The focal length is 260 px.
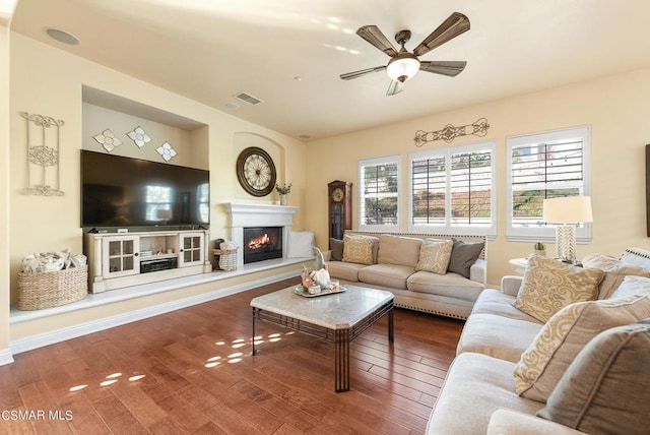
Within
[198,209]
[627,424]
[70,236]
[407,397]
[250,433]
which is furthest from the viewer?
[198,209]

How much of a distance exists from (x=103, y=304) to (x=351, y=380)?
2606 millimetres

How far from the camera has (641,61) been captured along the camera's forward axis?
2.85 meters

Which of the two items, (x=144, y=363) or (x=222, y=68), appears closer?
(x=144, y=363)

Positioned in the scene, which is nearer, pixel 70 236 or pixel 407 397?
pixel 407 397

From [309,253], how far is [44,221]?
12.7ft

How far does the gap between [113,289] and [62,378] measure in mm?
1272

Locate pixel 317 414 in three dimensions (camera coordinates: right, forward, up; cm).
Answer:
(-4, 153, -114)

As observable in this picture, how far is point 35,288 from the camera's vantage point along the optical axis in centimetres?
236

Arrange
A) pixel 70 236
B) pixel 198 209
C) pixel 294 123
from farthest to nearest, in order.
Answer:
pixel 294 123
pixel 198 209
pixel 70 236

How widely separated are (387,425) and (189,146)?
4.56 meters

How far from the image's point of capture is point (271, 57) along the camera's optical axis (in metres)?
2.76

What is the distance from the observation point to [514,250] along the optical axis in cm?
367

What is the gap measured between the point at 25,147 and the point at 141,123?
1501 mm

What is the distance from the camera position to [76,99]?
2.82m

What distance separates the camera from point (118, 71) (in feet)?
10.1

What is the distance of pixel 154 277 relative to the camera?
3.35m

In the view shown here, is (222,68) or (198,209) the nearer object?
(222,68)

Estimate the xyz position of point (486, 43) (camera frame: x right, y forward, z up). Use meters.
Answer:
(1.54, 2.51, 1.66)

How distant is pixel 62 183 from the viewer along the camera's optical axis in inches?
107

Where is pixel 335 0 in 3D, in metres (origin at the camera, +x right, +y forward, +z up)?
(0.08, 2.05, 1.69)

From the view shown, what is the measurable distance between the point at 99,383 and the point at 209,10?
2929mm

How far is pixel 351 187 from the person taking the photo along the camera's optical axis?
16.9ft
